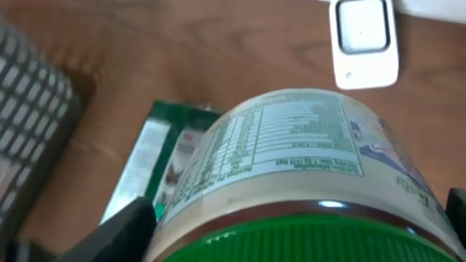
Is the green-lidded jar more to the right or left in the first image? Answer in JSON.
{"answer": "right"}

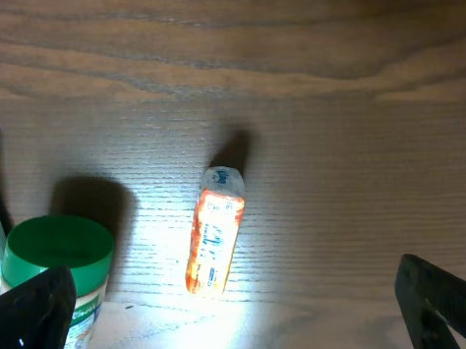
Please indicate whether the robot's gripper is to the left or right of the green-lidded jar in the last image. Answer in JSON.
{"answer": "right"}

